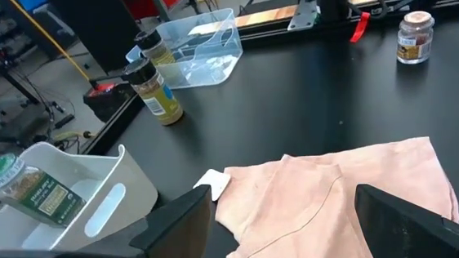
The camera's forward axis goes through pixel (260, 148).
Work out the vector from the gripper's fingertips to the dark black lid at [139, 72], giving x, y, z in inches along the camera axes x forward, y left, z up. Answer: [10.6, 7.3, 5.1]
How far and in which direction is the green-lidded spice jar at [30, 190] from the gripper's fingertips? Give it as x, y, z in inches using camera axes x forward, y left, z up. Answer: [7.7, 10.9, -1.2]
